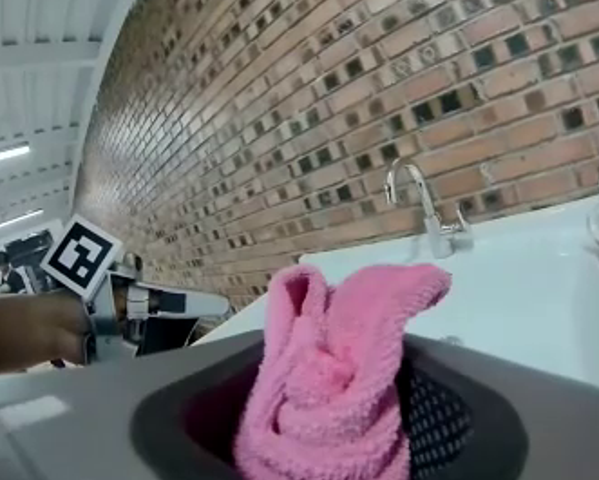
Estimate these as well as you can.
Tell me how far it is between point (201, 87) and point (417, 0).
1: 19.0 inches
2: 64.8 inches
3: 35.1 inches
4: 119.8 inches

3: 35.1 inches

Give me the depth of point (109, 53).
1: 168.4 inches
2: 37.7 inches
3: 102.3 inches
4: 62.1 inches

4: 62.1 inches

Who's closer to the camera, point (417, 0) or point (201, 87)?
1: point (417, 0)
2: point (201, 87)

1: point (417, 0)

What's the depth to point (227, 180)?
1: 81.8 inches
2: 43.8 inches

2: 43.8 inches

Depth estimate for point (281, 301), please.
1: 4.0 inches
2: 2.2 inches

1: 4.0 inches

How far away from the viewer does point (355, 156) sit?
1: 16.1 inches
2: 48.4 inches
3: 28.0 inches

3: 28.0 inches

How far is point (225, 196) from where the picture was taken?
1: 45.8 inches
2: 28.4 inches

1: 45.8 inches

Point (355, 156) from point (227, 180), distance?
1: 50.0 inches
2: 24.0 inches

2: 24.0 inches

